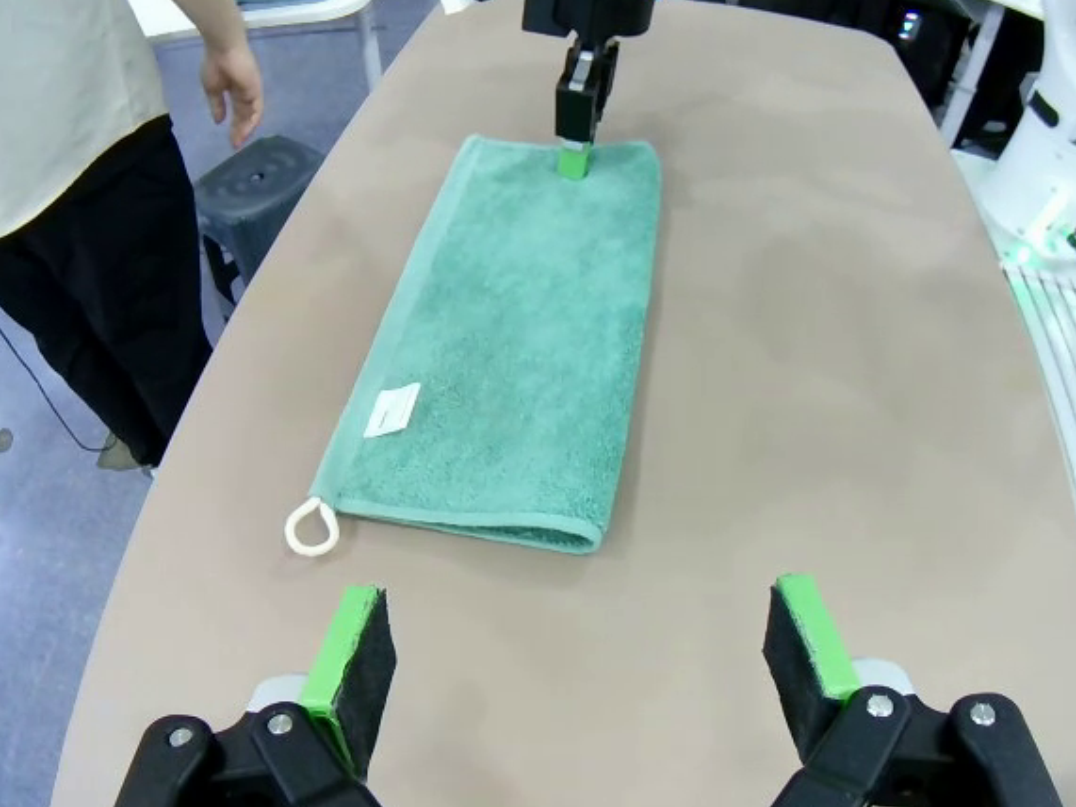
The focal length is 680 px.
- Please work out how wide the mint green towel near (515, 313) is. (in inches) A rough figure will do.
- 7 inches.
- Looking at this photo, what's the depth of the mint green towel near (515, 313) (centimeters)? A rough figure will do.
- 44 centimeters.
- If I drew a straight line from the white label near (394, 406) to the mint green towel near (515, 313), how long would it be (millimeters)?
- 99 millimeters.
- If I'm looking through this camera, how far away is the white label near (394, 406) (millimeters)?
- 396 millimeters.
